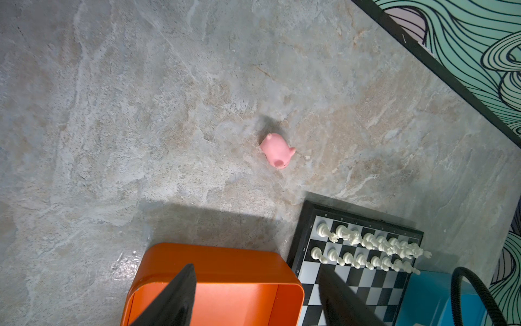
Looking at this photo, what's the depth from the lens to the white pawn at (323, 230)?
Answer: Approximately 25.8 centimeters.
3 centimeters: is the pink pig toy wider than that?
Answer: Yes.
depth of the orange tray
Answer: Roughly 25.5 centimeters.
